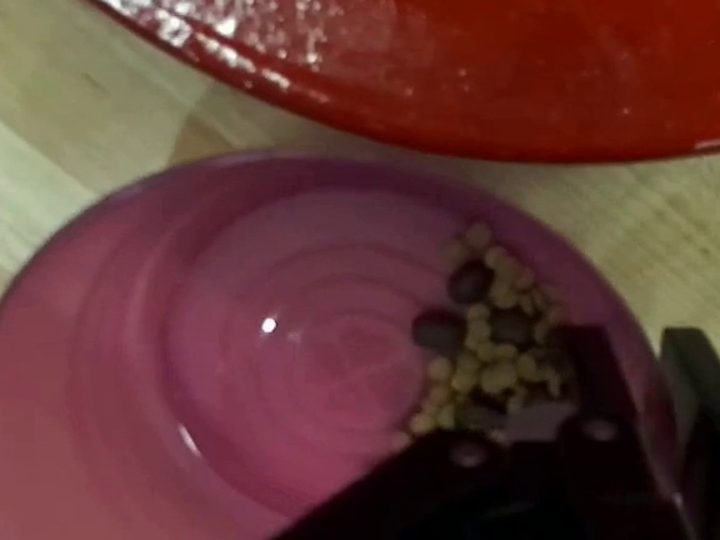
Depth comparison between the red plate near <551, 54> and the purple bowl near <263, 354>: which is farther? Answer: The purple bowl, it's more distant.
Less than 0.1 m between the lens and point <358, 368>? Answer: Nope
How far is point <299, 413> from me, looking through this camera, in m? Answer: Roughly 0.210 m.
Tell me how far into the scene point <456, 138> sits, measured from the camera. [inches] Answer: Around 6.4 in.
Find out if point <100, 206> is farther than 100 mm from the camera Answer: Yep
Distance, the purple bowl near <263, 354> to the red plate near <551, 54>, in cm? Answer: Estimated: 9.1 cm.
